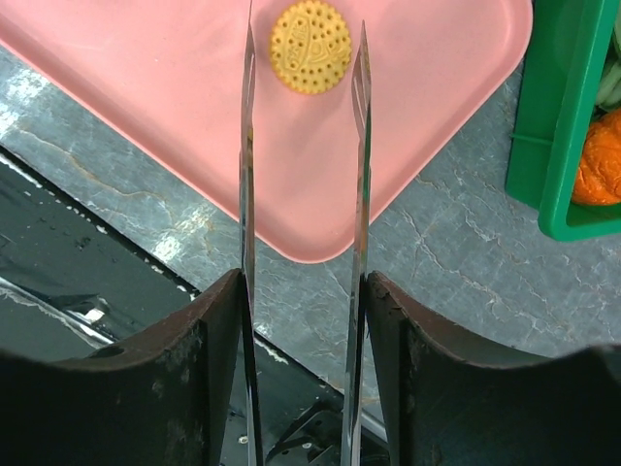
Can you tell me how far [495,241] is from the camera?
31.0 cm

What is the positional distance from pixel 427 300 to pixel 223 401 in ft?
0.780

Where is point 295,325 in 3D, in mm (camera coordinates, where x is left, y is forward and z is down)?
(10, 294, 71)

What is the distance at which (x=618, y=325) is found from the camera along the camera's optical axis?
1.289 feet

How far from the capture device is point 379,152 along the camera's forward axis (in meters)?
0.253

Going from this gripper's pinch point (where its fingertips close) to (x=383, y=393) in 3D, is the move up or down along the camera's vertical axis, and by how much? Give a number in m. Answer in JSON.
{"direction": "down", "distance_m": 0.032}

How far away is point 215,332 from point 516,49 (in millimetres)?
255

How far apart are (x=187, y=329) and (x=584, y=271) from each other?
0.386 meters

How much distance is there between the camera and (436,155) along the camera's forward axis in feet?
0.880

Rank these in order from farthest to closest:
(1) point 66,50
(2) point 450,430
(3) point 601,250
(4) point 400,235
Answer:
(3) point 601,250 → (4) point 400,235 → (1) point 66,50 → (2) point 450,430

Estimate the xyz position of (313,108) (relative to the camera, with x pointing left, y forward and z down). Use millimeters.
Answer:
(-3, 232, -77)

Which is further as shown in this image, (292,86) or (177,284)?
(177,284)

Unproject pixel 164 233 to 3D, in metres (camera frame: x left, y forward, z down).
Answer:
(0.092, 0.243, -0.001)

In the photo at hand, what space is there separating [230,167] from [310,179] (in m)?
0.052

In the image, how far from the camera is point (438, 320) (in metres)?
0.094

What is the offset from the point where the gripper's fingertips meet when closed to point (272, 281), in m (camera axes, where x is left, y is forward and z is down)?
(0.024, 0.125, 0.016)

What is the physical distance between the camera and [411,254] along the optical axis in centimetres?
29.5

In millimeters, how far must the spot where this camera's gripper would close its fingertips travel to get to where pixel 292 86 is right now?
120

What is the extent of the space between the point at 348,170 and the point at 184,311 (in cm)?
17.2

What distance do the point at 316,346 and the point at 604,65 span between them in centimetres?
27.8

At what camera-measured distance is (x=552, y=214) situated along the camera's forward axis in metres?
0.234

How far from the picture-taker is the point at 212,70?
0.211 meters

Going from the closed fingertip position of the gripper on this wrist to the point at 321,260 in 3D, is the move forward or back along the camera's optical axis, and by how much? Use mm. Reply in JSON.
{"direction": "forward", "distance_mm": 112}

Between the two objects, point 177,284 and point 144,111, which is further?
point 177,284

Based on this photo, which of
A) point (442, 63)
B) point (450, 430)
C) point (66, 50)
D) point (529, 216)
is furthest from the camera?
point (529, 216)

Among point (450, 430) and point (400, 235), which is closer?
point (450, 430)

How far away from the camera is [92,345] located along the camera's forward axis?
254 mm
